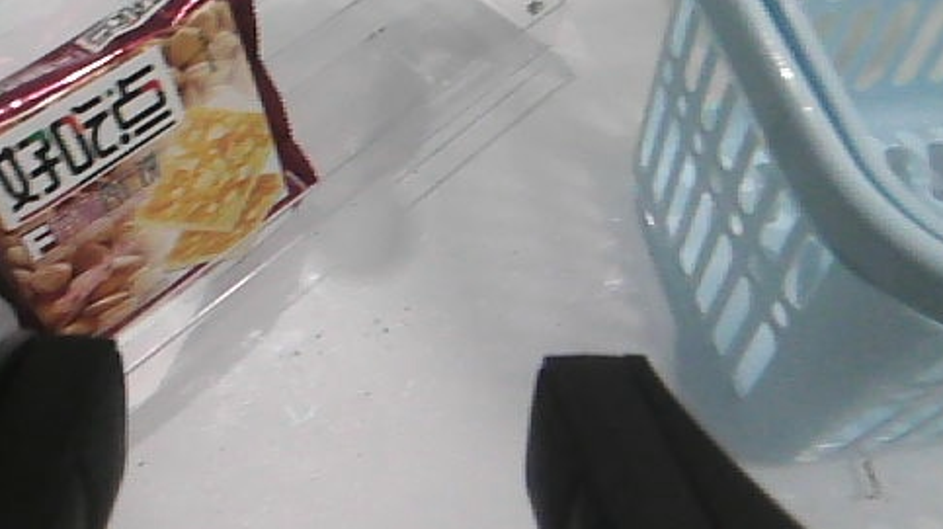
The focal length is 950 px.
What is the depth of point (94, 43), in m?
0.360
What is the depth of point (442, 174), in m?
0.478
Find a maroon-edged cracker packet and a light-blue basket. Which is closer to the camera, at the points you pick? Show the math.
Maroon-edged cracker packet: pixel (127, 162), depth ≈ 36.8 cm
Light-blue basket: pixel (803, 145), depth ≈ 25.6 cm
Comparison: 25.6 < 36.8
Closer: light-blue basket
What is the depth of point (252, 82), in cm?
39.7
